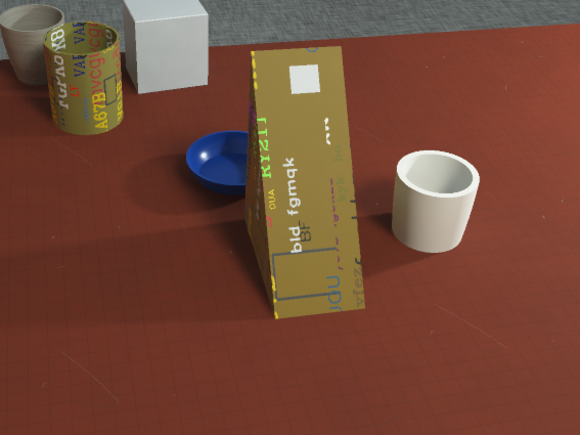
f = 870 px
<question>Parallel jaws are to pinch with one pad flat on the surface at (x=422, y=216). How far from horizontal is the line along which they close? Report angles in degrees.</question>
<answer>About 3°</answer>
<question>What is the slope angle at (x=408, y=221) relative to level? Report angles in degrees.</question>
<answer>About 86°</answer>
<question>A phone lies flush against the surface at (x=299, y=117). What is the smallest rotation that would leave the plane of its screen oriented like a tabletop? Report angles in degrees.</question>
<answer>About 52°</answer>
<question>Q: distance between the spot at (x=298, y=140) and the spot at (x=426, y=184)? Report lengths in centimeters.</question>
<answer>About 13.8 centimetres</answer>
